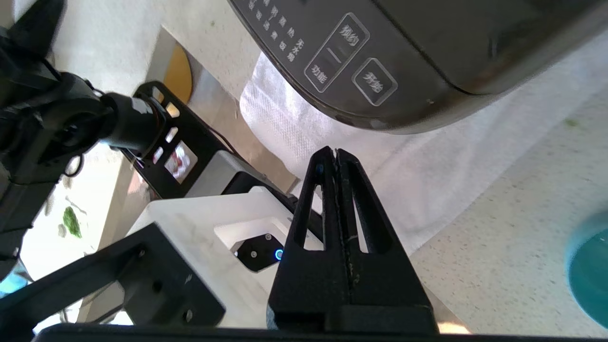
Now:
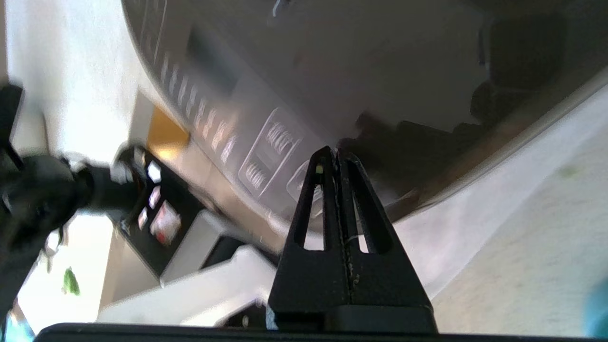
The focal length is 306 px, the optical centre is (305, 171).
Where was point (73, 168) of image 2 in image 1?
[96, 94]
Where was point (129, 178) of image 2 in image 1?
[148, 110]
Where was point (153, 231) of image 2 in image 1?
[168, 166]
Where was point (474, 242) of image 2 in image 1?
[478, 185]
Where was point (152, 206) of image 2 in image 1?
[168, 144]
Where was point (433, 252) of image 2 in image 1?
[439, 193]
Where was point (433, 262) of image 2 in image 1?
[438, 202]
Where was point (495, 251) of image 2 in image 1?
[495, 194]
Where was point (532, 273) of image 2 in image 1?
[525, 214]
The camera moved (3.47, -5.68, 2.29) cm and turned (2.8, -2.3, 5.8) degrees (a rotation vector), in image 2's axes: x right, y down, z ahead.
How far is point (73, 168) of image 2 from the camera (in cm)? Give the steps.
Match in image 1: (96, 94)
Lens distortion: small
With the camera's turn undone = (96, 94) rotated by (-2.8, 2.3, -5.8) degrees = (110, 132)
Parallax in x = 110 − 73 = 37 px
Pixels from centre = 110 − 305 = -195 px
Depth = (focal length × move right − pixels from centre × move ahead) / parallax = (306 × 3.47 − (-195) × 2.29) / 37 = (1061.82 − (-446.55)) / 37 = 1508.37 / 37 = 40.8 cm
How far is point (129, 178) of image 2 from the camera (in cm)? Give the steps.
Match in image 1: (148, 110)
Lens distortion: small
With the camera's turn undone = (148, 110) rotated by (-2.8, 2.3, -5.8) degrees = (160, 141)
Parallax in y = 141 − 178 = -37 px
Pixels from centre = 141 − 171 = -30 px
Depth = (focal length × move down − pixels from centre × move ahead) / parallax = (306 × (-5.68) − (-30) × 2.29) / (-37) = (-1738.08 − (-68.7)) / (-37) = -1669.38 / (-37) = 45.1 cm
